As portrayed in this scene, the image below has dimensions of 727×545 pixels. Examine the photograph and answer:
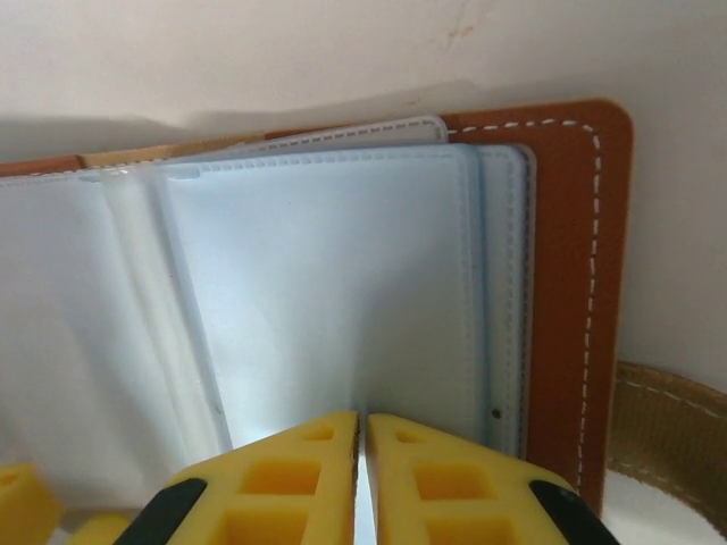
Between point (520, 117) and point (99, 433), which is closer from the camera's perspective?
point (520, 117)

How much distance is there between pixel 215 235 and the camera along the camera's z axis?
85 mm

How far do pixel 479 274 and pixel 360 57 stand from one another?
0.040 meters

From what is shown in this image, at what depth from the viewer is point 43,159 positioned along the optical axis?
0.097 meters

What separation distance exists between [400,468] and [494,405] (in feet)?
0.077

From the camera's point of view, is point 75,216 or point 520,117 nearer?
point 520,117

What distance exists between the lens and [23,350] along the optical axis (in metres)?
0.111

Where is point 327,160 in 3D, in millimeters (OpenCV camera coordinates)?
(-6, -19, 75)

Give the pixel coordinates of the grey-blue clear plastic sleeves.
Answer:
(329, 295)

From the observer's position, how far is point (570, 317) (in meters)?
0.071

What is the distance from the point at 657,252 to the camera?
0.212ft

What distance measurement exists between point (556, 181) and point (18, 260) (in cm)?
11.6

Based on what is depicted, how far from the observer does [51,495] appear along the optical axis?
13.6 cm

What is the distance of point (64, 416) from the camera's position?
117 millimetres

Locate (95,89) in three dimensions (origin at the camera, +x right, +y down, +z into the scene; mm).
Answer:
(-57, -39, 94)

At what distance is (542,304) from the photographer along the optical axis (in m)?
0.072

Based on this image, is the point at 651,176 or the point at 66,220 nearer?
the point at 651,176

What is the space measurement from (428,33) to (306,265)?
43mm
